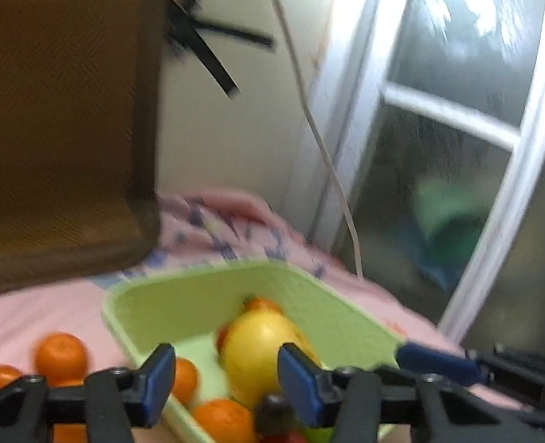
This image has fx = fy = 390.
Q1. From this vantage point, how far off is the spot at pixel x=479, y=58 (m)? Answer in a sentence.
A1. In camera coordinates, the spot at pixel x=479, y=58 has a depth of 0.428 m.

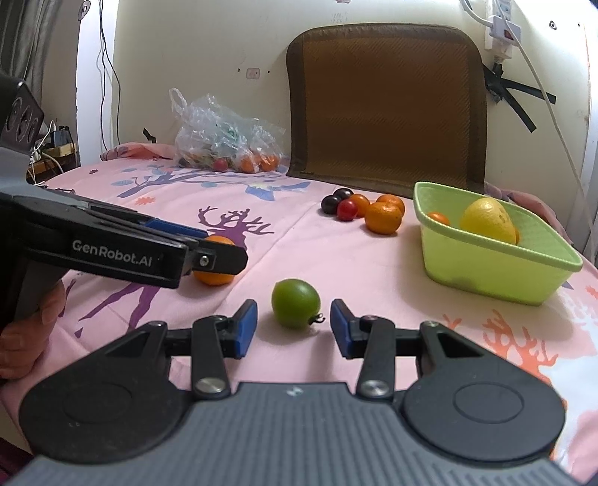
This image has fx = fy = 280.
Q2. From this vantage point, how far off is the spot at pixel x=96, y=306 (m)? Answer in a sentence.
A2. In camera coordinates, the spot at pixel x=96, y=306 has a depth of 0.158 m.

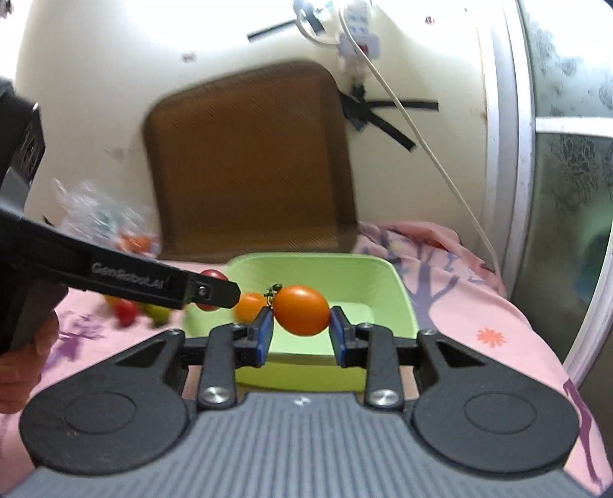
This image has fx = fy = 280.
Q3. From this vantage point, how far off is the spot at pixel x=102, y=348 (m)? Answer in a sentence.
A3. In camera coordinates, the spot at pixel x=102, y=348 has a depth of 0.222 m.

